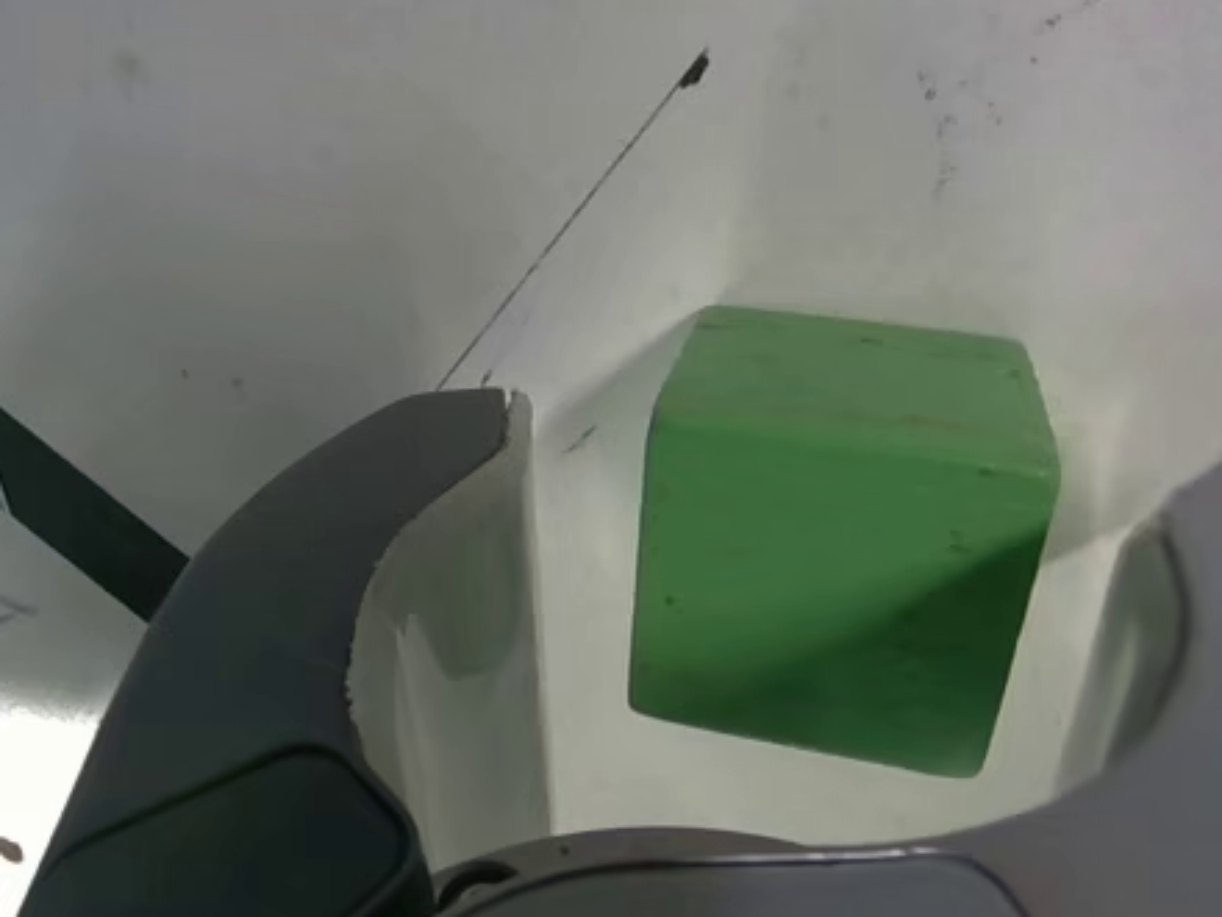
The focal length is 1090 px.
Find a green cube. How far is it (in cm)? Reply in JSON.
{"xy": [851, 476], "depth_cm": 10.5}
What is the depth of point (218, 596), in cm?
8.7
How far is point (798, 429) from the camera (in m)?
0.105
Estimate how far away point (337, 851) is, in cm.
6.6
